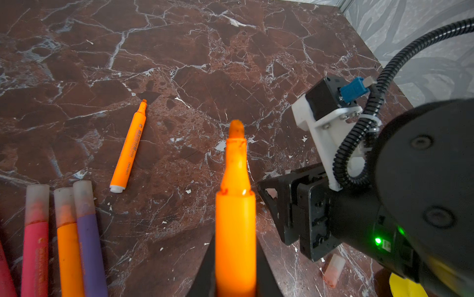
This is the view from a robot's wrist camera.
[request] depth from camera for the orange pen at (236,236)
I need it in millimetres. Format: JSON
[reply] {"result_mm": 59}
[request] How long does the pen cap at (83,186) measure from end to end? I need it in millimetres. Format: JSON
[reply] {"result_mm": 35}
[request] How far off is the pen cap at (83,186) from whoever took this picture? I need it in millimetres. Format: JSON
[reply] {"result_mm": 180}
